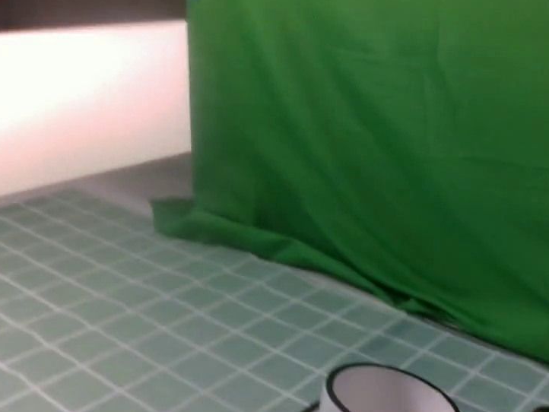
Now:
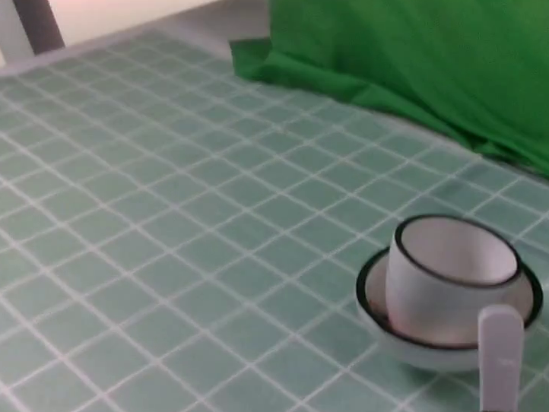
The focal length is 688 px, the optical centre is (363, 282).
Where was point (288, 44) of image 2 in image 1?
[210, 201]
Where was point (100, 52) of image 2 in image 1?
[13, 207]
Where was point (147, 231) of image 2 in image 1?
[47, 393]
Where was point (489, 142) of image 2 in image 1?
[412, 299]
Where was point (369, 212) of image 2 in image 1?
[294, 369]
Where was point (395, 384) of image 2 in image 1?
out of view
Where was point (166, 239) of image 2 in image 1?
[69, 402]
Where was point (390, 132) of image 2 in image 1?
[314, 288]
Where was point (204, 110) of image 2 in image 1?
[121, 265]
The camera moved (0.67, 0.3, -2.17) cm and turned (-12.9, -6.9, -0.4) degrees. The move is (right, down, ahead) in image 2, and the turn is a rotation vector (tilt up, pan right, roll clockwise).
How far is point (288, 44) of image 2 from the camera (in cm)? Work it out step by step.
Match in image 1: (210, 201)
Lens distortion: small
Without the rotation = (210, 201) rotated by (12.9, 6.9, 0.4) degrees = (291, 39)
Disparity in y = 39 - 44 = -5 px, too small to triangulate
Depth: about 75.3 cm
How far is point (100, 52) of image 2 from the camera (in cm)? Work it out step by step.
Match in image 1: (13, 207)
Lens distortion: small
Without the rotation = (13, 207) rotated by (12.9, 6.9, 0.4) degrees = (98, 50)
Disparity in x = 98 - 100 = -2 px, too small to triangulate
Depth: about 83.0 cm
